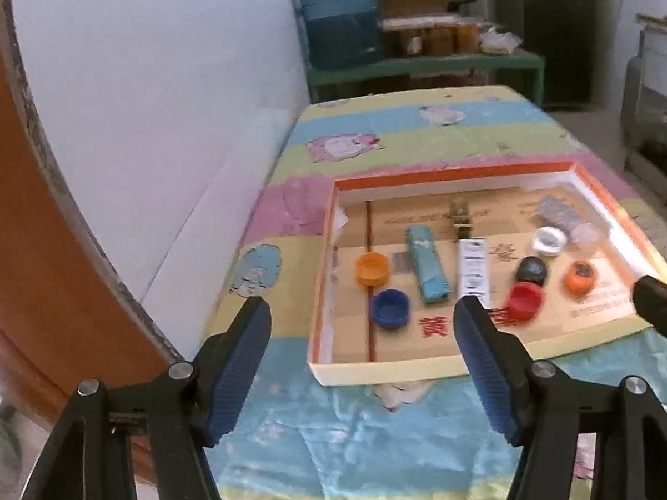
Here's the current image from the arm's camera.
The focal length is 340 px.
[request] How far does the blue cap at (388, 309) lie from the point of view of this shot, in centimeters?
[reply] It's roughly 25 centimeters from the lens.
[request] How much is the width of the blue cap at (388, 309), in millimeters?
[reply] Somewhere near 30 millimeters.
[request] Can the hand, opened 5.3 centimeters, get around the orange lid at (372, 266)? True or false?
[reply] true
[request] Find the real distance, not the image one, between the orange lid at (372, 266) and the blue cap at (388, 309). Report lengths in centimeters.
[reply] It's about 4 centimeters.
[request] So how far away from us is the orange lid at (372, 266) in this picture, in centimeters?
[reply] I'd estimate 28 centimeters.
